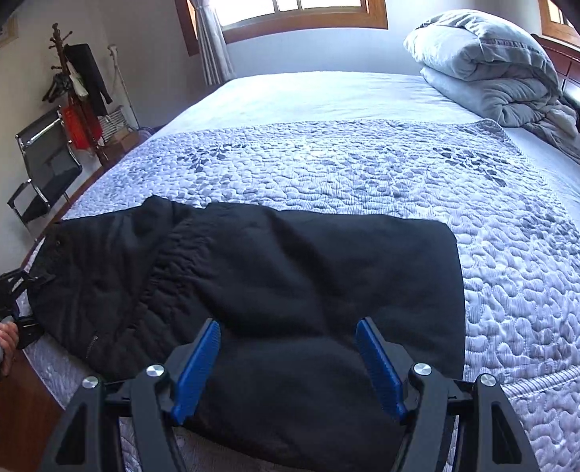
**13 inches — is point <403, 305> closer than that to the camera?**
Yes

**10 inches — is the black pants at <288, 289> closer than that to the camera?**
Yes

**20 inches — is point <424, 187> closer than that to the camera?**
Yes

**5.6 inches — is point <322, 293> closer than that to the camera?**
No

